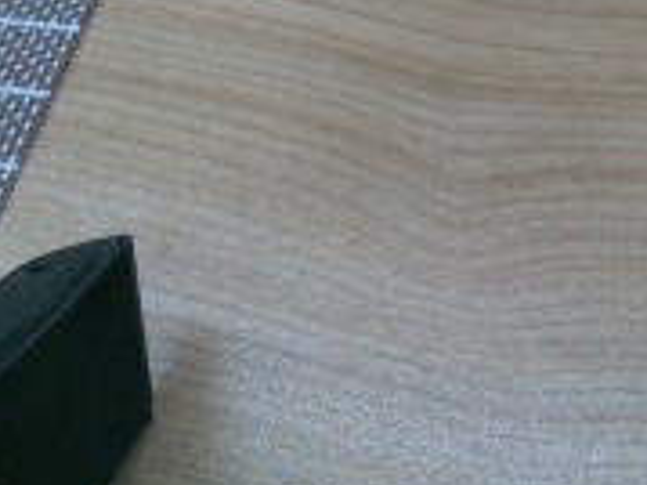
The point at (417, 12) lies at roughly 12.4 centimetres from the camera.
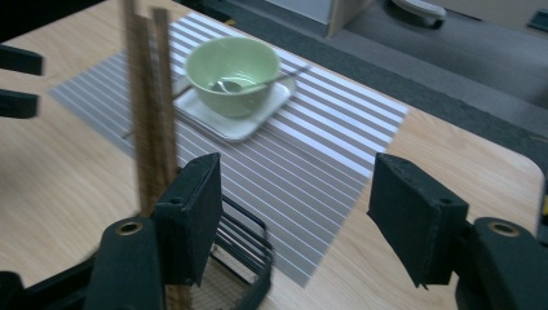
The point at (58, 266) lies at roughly 26.9 centimetres from the camera.
